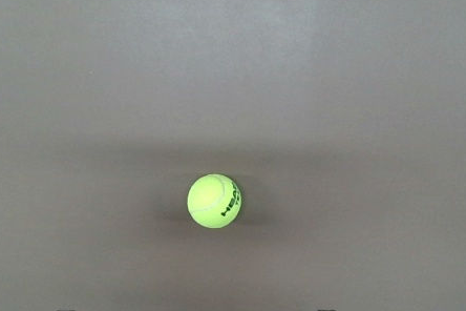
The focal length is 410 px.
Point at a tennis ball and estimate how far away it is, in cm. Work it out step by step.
Pixel: (214, 197)
Edge pixels: (214, 174), (214, 227)
Apparent size = 227 - 174 = 53 px
Actual size ≈ 6.1 cm
Distance = focal length × actual size / apparent size = 410 × 6.1 / 53 = 47.2 cm
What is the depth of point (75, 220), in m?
0.55
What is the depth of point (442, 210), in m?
0.53
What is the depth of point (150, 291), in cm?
56.8
